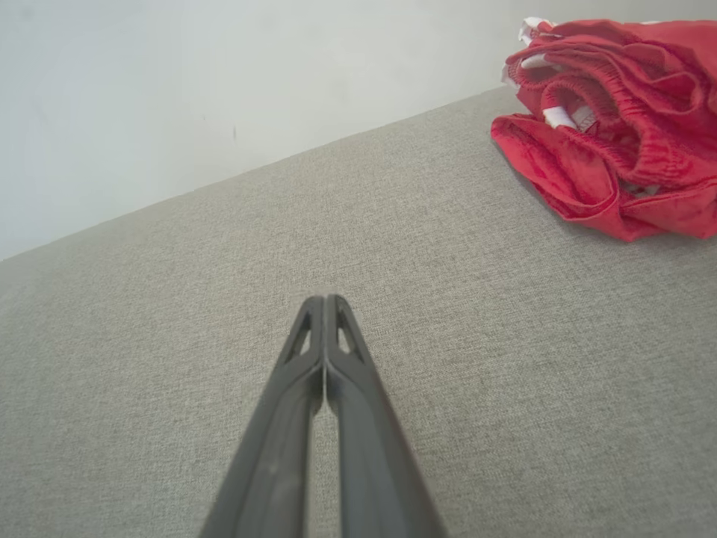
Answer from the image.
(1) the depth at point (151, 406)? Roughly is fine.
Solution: Looking through the camera, point (151, 406) is about 19 cm away.
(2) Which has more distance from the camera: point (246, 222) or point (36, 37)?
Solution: In this photo, of point (36, 37) and point (246, 222), the more distant one is point (36, 37).
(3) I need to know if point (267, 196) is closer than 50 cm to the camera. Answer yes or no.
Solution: yes
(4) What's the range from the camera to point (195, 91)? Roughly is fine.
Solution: By my estimate, point (195, 91) is 55 cm from the camera.
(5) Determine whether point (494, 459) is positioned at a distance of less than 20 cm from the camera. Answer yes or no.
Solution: yes
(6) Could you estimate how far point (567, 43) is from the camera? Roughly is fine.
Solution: Point (567, 43) sits 21 cm from the camera.
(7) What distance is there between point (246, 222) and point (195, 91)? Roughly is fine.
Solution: The straight-line distance between point (246, 222) and point (195, 91) is 36 cm.
